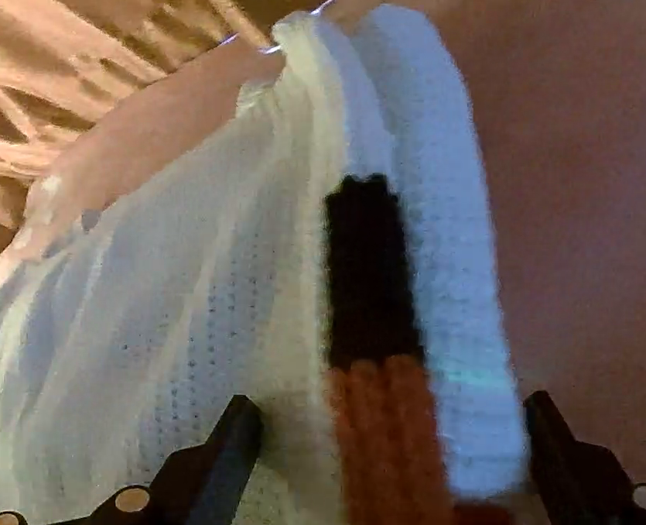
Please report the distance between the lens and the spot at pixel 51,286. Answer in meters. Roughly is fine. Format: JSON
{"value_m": 0.27}
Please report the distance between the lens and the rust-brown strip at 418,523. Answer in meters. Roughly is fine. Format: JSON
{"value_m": 0.09}
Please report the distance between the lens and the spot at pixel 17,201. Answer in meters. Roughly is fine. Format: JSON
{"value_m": 0.61}
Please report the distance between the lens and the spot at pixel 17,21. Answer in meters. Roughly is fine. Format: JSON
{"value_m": 0.36}
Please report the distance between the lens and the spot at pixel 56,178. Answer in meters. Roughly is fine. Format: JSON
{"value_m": 0.52}
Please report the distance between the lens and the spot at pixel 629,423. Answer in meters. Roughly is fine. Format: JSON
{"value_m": 0.10}
